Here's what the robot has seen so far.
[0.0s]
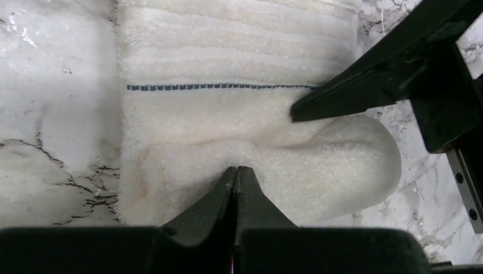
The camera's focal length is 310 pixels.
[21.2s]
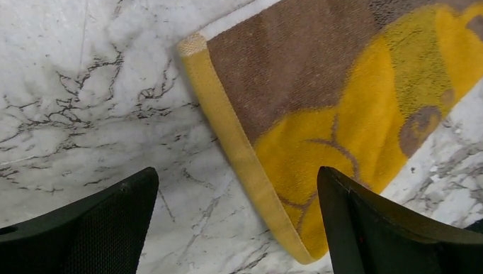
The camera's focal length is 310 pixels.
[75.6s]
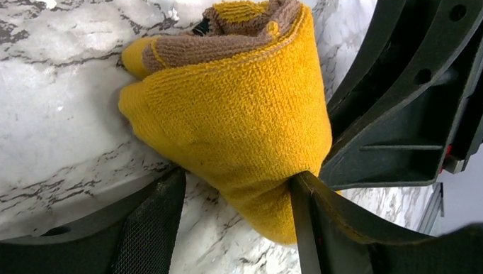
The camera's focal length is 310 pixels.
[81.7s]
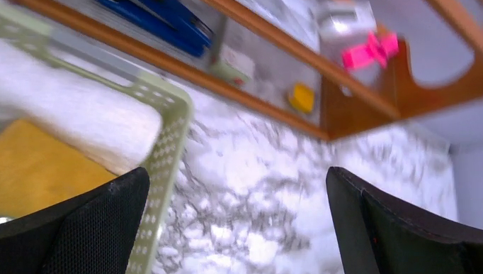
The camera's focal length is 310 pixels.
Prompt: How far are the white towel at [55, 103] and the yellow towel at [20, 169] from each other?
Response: Around 0.061 meters

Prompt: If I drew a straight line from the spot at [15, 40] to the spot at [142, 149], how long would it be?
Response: Around 0.145 meters

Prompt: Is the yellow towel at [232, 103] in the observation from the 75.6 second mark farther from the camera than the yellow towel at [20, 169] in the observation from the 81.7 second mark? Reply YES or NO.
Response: NO

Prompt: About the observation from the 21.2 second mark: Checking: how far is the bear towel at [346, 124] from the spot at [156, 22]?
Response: Around 0.126 meters

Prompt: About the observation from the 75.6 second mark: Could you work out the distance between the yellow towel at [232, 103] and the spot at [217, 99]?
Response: Around 0.005 meters

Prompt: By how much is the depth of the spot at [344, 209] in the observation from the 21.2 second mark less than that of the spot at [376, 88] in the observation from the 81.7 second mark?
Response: 0.324 meters

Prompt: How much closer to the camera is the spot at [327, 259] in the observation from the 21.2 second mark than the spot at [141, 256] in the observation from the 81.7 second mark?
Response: 0.043 meters

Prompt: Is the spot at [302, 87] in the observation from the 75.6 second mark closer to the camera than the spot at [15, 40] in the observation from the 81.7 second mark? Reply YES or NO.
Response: YES

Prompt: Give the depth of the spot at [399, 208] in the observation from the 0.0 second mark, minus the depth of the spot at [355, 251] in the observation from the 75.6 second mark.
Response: 0.232 meters

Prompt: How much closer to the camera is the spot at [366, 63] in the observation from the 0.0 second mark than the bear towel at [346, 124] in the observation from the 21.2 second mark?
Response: 0.036 meters

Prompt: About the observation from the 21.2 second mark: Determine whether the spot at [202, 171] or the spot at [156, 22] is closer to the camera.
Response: The spot at [156, 22]

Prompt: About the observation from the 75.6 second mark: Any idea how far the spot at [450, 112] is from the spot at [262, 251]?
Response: Around 0.142 meters

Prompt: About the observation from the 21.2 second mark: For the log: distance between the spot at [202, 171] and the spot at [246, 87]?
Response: Around 0.057 meters

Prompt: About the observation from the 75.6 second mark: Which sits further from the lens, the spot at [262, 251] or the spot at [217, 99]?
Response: The spot at [262, 251]

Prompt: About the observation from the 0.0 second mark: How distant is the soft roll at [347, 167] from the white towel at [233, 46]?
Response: Around 0.088 meters

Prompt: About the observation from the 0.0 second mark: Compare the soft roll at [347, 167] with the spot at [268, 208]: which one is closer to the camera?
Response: The spot at [268, 208]

